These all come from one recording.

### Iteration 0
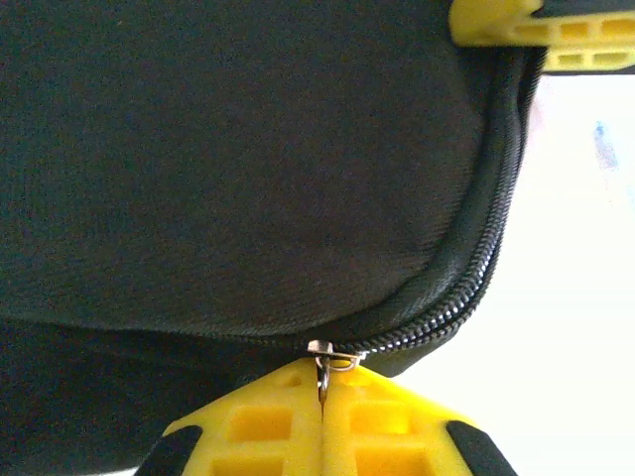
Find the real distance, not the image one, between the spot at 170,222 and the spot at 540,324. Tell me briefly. Somewhere around 19.7 centimetres.
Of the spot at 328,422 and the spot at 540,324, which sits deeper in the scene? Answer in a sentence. The spot at 540,324 is deeper.
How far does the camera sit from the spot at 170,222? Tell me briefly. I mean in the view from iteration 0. 10.1 centimetres, roughly.

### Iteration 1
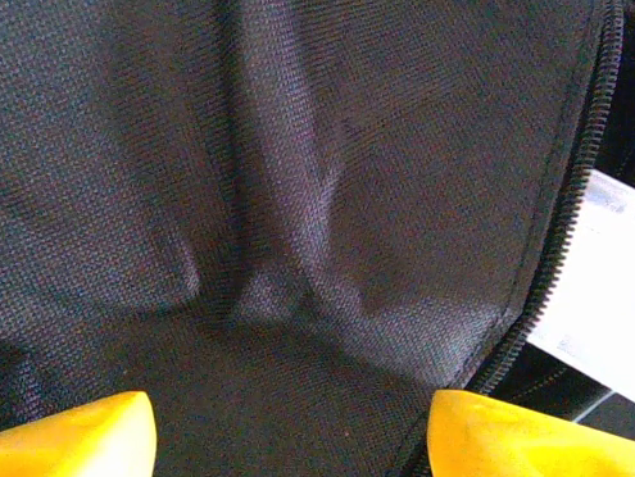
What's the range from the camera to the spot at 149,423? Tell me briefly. Estimated at 9.1 centimetres.
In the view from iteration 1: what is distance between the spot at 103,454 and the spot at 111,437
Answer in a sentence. They're about 0.4 centimetres apart.
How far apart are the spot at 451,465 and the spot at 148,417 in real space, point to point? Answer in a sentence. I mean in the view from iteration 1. I get 5.3 centimetres.
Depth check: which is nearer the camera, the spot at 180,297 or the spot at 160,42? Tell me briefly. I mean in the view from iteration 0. The spot at 180,297.
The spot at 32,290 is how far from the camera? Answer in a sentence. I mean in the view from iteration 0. Its depth is about 8.9 centimetres.
